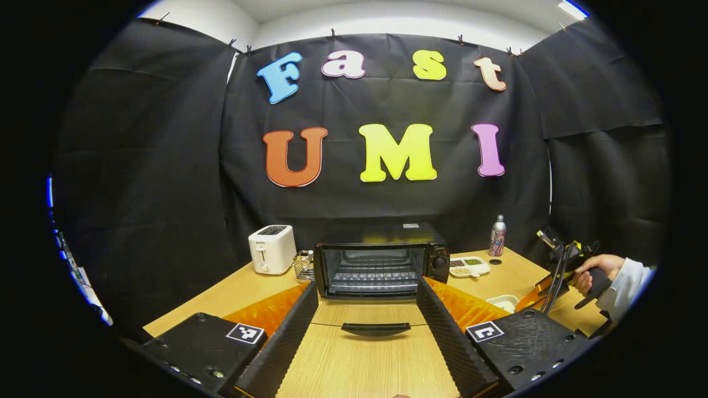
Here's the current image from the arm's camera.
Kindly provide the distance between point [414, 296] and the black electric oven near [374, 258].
approx 9.4 inches
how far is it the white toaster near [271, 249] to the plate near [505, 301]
I'd say 27.1 inches.
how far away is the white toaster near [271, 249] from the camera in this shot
Estimated at 24.4 inches.
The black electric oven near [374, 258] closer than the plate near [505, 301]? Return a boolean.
false
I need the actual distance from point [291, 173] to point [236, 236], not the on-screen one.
approx 18.1 inches
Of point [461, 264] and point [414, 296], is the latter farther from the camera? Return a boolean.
false
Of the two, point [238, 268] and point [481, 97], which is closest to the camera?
Point [481, 97].
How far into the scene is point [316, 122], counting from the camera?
33.8 inches.
